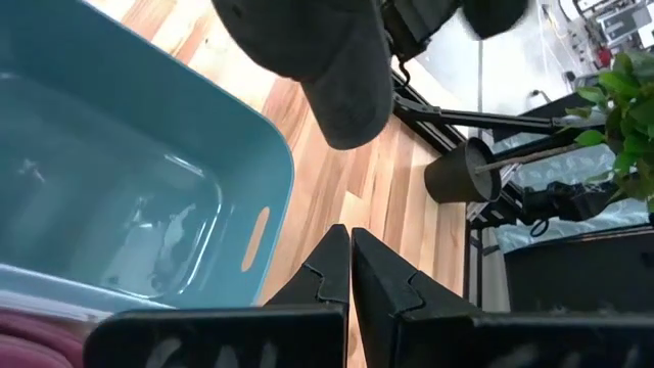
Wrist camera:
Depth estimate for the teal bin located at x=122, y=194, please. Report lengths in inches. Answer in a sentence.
The teal bin located at x=122, y=194 appears at a camera distance of 12.3 in.
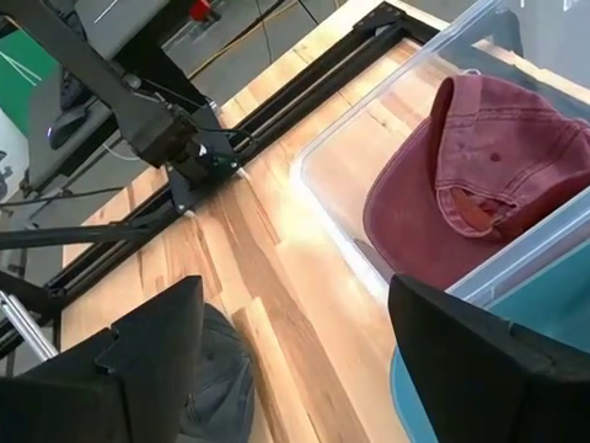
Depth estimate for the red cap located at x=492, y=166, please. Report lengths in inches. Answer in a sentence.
The red cap located at x=492, y=166 appears at a camera distance of 14.4 in.
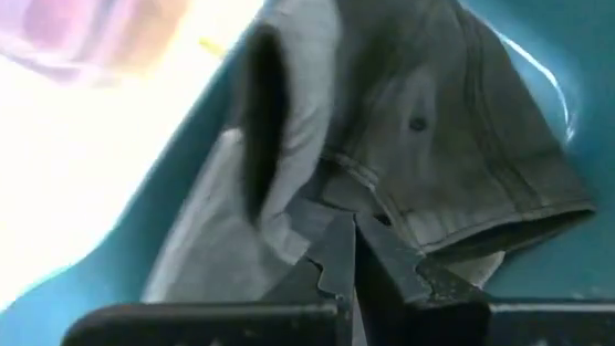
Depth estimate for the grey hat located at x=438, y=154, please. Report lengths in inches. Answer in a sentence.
The grey hat located at x=438, y=154 appears at a camera distance of 7.7 in.
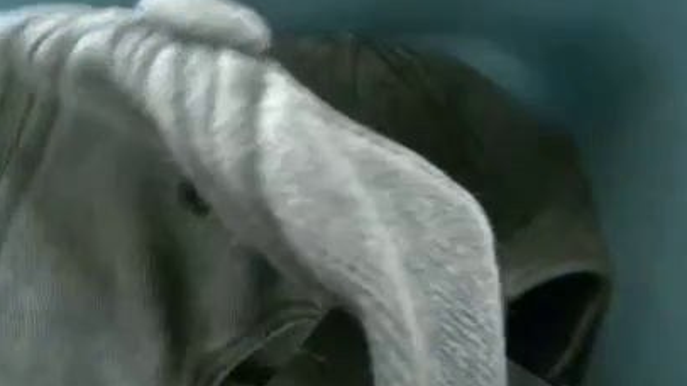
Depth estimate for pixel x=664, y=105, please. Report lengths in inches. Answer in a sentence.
Pixel x=664, y=105 appears at a camera distance of 5.0 in.
